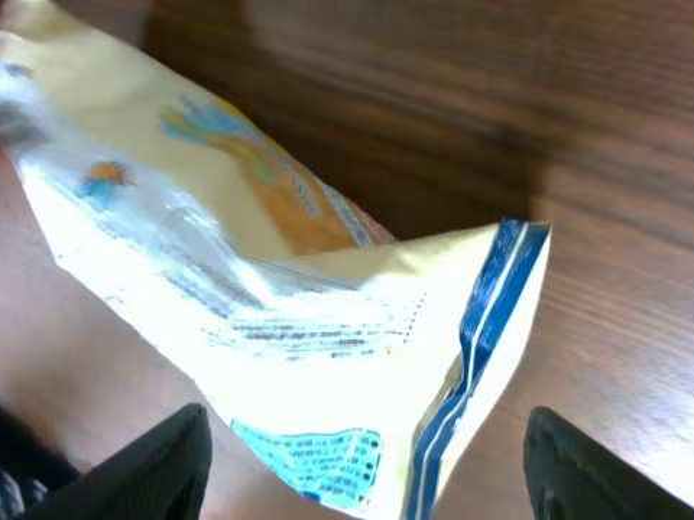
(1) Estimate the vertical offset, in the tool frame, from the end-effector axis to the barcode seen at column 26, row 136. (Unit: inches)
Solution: up 1.8
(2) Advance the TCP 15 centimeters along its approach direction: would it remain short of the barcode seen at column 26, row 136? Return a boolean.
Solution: false
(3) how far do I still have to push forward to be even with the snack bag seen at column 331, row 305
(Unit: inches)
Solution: 1.3
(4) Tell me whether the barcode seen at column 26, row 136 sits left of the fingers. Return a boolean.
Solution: true
